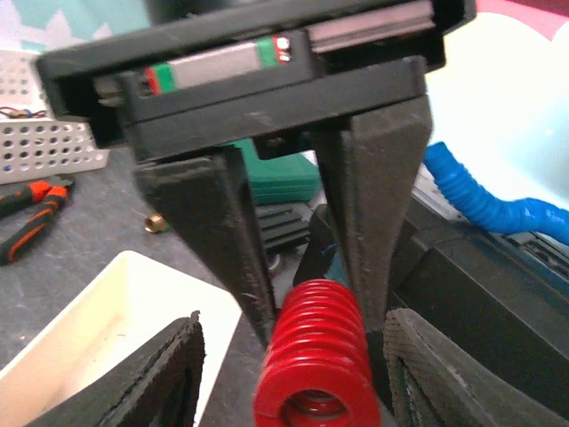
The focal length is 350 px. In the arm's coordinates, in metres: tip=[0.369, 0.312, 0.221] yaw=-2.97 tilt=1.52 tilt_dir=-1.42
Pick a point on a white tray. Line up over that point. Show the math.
White tray: at (133, 300)
Where the gripper would land: (285, 331)
Gap right in the image: about -0.069 m
Gap up in the image: about 0.153 m
Image right, in the arm's axes = (cos(yaw), sin(yaw)) = (cos(-2.97), sin(-2.97)) = (-0.985, -0.171)
Image up, in the arm's axes = (-sin(yaw), cos(yaw)) = (0.171, -0.985)
Move = gap right * image right + gap up * image up = -0.069 * (-0.985, -0.171) + 0.153 * (0.171, -0.985) = (0.094, -0.139) m
Target = tip + move = (0.369, 0.312) + (0.094, -0.139) = (0.463, 0.173) m
Distance to move = sqrt(0.094^2 + (-0.139)^2) = 0.168 m
Lined up to begin with (within 0.02 m)? 0.168 >= 0.02, so no
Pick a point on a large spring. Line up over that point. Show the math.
Large spring: at (315, 382)
Where the gripper would land: (285, 331)
Gap right in the image: about 0.004 m
Gap up in the image: about -0.020 m
Image right, in the arm's axes = (cos(yaw), sin(yaw)) = (cos(-2.97), sin(-2.97)) = (-0.985, -0.171)
Image up, in the arm's axes = (-sin(yaw), cos(yaw)) = (0.171, -0.985)
Move = gap right * image right + gap up * image up = 0.004 * (-0.985, -0.171) + (-0.020) * (0.171, -0.985) = (-0.007, 0.019) m
Target = tip + move = (0.369, 0.312) + (-0.007, 0.019) = (0.362, 0.331) m
Distance to move = sqrt((-0.007)^2 + 0.019^2) = 0.02025 m
Lined up to begin with (within 0.02 m)? 0.02025 >= 0.02, so no
